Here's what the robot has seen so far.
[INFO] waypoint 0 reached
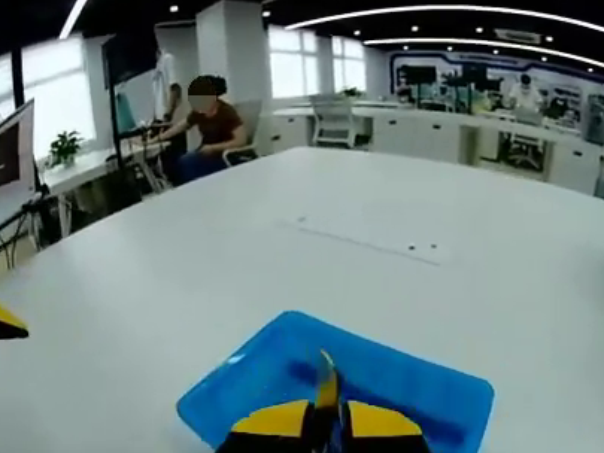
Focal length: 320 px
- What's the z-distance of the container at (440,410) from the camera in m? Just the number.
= 0.17
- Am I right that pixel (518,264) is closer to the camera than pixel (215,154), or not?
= yes
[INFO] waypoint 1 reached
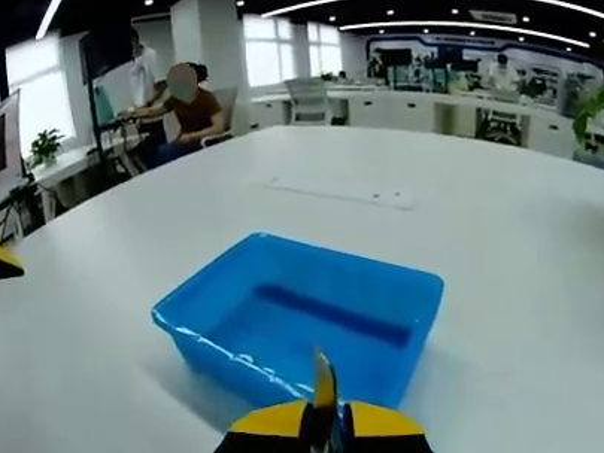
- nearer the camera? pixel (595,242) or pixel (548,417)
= pixel (548,417)
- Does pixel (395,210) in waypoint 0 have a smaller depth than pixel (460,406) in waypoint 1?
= no
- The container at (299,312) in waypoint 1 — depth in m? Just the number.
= 0.25
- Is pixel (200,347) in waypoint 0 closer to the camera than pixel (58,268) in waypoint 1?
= yes
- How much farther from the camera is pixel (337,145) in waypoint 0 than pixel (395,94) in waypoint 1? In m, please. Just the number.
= 0.48
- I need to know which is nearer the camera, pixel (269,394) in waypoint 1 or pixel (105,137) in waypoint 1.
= pixel (269,394) in waypoint 1
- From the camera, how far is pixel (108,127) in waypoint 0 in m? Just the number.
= 3.30
